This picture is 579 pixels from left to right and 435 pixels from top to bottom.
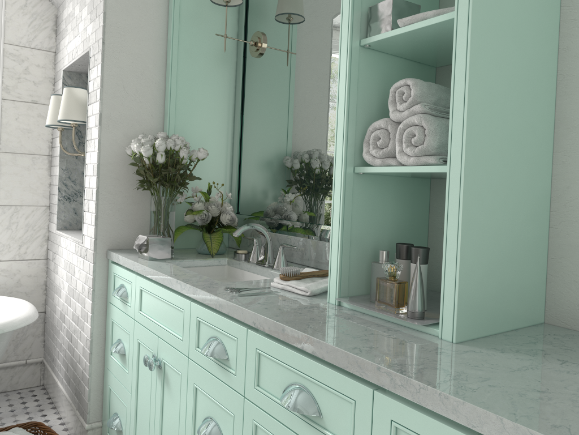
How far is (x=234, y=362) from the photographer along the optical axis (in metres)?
1.60

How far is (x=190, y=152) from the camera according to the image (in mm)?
2780

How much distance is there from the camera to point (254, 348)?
4.92 ft

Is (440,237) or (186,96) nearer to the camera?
(440,237)

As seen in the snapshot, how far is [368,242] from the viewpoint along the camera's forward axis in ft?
5.57

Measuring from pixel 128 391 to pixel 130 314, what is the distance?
0.37 m

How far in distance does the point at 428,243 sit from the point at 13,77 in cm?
308

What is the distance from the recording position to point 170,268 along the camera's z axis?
2198mm

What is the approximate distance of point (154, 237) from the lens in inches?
98.0

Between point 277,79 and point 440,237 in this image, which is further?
point 277,79

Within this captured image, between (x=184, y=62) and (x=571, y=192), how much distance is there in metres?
2.14

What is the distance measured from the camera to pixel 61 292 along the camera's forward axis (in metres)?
3.26

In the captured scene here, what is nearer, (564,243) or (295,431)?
(295,431)

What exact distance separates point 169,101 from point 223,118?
0.35 metres

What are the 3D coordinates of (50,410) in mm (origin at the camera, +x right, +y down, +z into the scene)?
(-1563, 1398, 3270)

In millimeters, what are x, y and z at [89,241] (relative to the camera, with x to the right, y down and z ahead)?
(-1099, 247, 2747)

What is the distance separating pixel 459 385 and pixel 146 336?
5.21ft

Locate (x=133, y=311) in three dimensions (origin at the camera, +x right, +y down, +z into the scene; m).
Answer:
(-0.73, 0.54, 2.36)

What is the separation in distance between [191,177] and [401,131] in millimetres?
1422

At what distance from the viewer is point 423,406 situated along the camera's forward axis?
1.03 meters

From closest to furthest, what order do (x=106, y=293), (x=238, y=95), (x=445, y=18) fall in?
(x=445, y=18), (x=106, y=293), (x=238, y=95)

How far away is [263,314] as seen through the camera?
58.1 inches

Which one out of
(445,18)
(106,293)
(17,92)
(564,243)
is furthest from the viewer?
(17,92)
